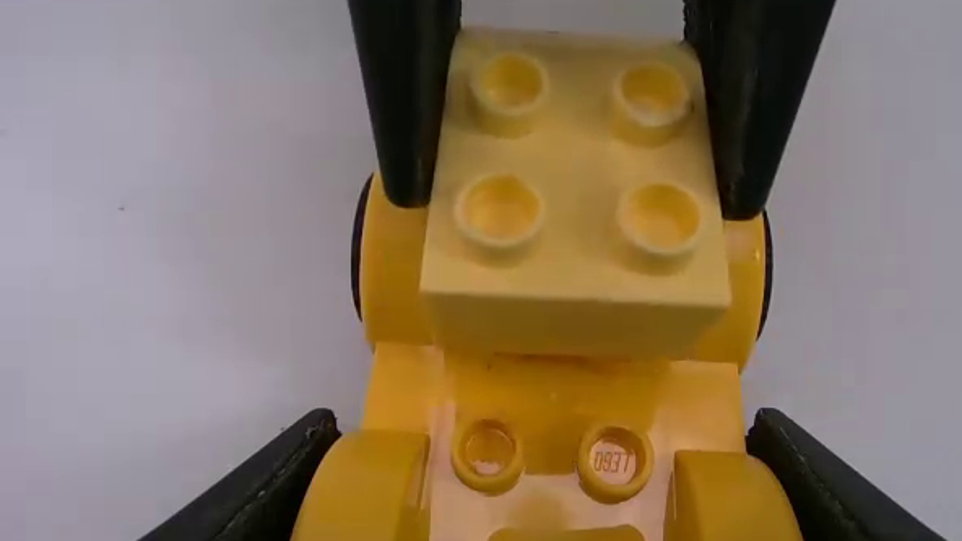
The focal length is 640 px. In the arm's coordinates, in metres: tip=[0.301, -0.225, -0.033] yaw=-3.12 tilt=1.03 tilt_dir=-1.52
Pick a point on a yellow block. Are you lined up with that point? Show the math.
Yellow block: pixel (576, 242)
Where the gripper would land if lowered straight down: (537, 447)
Offset right in the picture: about 0.006 m
Offset up in the picture: about 0.013 m
Picture right, in the arm's axes = (cos(yaw), sin(yaw)) = (cos(-3.12), sin(-3.12)) = (-1.000, -0.022)
Picture up, in the arm's axes = (-sin(yaw), cos(yaw)) = (0.022, -1.000)
Move = offset right * picture right + offset up * picture up = 0.006 * (-1.000, -0.022) + 0.013 * (0.022, -1.000) = (-0.006, -0.013) m
Target = tip + move = (0.301, -0.225) + (-0.006, -0.013) = (0.295, -0.238) m
Length of the move = sqrt((-0.006)^2 + (-0.013)^2) = 0.014 m
Lined up (within 0.02 m)? 0.014 < 0.02, so yes
